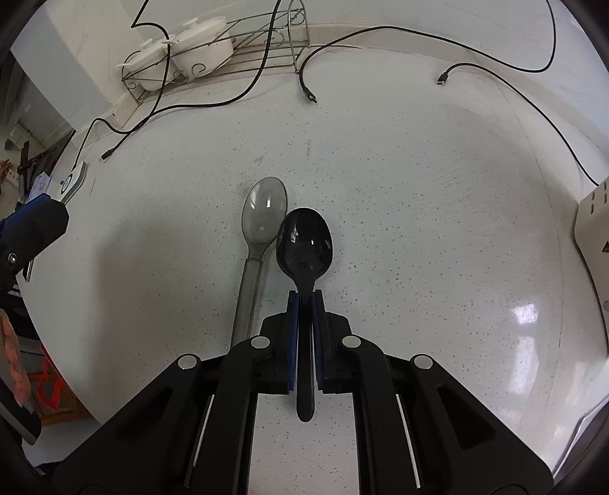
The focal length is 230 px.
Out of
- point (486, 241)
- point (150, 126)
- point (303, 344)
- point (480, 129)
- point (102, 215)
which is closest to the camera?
point (303, 344)

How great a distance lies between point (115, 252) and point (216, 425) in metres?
0.23

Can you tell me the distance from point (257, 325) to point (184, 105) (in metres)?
0.28

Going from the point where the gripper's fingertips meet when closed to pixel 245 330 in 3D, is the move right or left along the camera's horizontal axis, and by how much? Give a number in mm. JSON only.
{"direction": "left", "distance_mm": 38}

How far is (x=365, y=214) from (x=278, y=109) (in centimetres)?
14.5

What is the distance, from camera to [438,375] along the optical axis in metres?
0.06

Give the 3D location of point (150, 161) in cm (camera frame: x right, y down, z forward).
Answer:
(-18.0, -9.4, 22.3)

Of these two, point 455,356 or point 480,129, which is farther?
point 480,129

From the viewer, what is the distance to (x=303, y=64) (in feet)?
0.79

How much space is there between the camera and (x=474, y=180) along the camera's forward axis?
0.501 ft

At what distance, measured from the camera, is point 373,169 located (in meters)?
0.17

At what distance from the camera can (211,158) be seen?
20.2 centimetres

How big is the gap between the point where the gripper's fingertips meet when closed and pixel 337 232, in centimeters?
5.4

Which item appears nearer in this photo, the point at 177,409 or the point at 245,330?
the point at 177,409

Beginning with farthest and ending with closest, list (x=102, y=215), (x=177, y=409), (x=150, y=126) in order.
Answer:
1. (x=150, y=126)
2. (x=102, y=215)
3. (x=177, y=409)

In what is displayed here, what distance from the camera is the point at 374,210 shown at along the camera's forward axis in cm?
15.7

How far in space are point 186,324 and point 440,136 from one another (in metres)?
0.27

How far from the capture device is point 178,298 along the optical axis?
0.16 metres

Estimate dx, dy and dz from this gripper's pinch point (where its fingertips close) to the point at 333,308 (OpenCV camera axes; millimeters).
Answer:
(18, 5, 10)

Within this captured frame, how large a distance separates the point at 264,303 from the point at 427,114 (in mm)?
227

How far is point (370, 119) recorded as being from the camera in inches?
7.48

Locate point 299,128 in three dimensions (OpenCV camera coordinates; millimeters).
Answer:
(-3, -103, 197)

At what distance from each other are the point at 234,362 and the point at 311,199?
126 mm

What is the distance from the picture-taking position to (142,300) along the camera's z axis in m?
0.16

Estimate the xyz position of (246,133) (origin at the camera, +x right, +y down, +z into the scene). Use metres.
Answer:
(-0.055, -0.104, 0.206)

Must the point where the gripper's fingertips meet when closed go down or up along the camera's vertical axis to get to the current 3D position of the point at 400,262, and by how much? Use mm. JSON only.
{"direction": "up", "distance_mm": 23}

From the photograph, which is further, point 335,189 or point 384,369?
point 335,189
